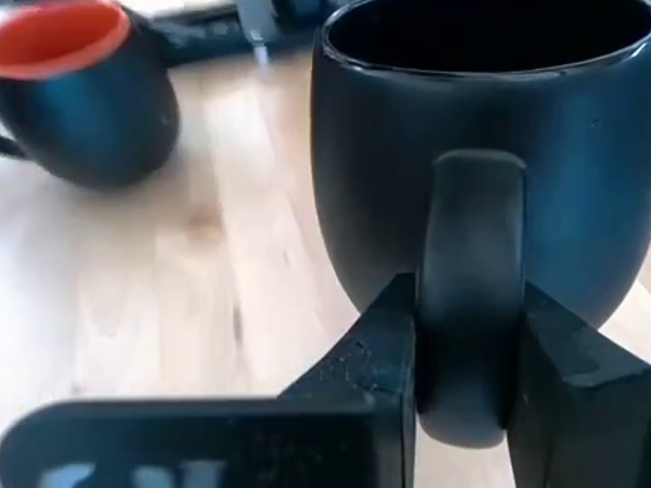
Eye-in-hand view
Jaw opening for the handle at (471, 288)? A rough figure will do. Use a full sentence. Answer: The handle at (471, 288) is approximately 2 cm in width.
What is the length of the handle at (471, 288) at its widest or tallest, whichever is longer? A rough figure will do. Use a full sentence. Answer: Judging from the image, the handle at (471, 288) is about 6 cm long.
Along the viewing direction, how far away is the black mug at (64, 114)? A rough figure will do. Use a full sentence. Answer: The black mug at (64, 114) is at a depth of 28 cm.
